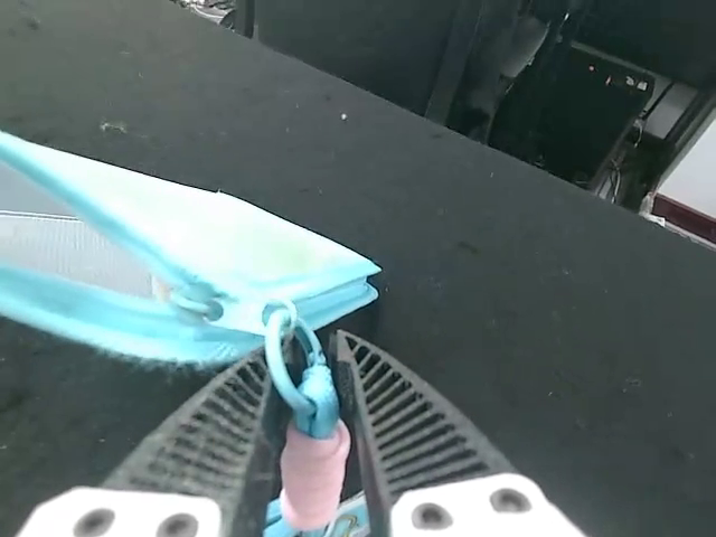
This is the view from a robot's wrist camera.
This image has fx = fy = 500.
Prompt: The spot at pixel [399, 281] — depth?
A) 63.7 centimeters B) 129.8 centimeters C) 31.3 centimeters
Response: C

Prompt: The spot at pixel [521, 188] — depth?
A) 21.2 centimeters B) 133.3 centimeters C) 39.1 centimeters D) 72.2 centimeters
Response: C

Prompt: The spot at pixel [403, 248] — depth?
A) 66.0 centimeters B) 131.4 centimeters C) 261.8 centimeters D) 33.1 centimeters
Response: D

Prompt: The spot at pixel [186, 31] — depth?
A) 46.2 centimeters B) 79.8 centimeters
Response: A

